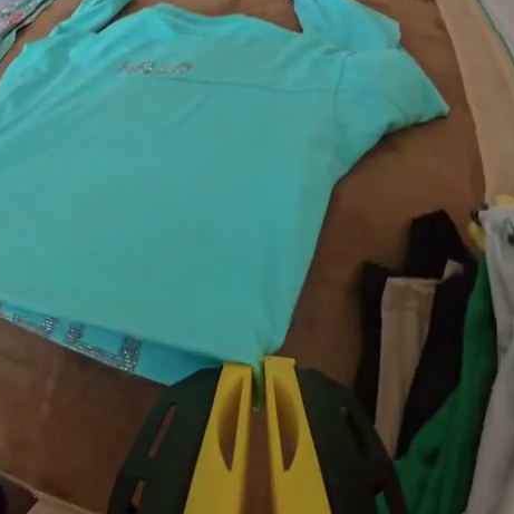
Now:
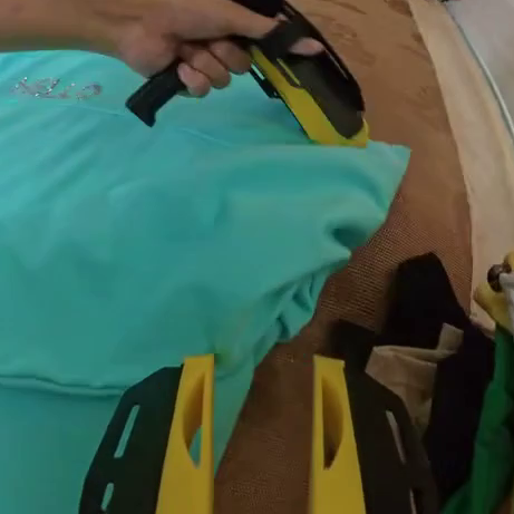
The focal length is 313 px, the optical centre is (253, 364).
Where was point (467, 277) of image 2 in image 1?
[481, 230]
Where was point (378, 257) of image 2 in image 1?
[397, 214]
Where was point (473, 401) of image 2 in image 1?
[464, 314]
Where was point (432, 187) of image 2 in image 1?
[449, 158]
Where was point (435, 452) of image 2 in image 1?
[435, 354]
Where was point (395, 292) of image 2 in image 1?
[411, 241]
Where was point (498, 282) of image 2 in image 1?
[478, 218]
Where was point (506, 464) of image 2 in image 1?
[489, 358]
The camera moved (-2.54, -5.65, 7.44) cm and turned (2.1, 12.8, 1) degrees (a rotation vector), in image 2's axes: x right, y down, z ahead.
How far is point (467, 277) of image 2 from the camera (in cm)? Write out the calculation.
In image 1: (481, 230)
Lens distortion: too large to triangulate
Depth ≈ 25.9 cm
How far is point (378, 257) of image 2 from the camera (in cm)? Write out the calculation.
In image 1: (397, 214)
Lens distortion: too large to triangulate
Depth ≈ 24.3 cm
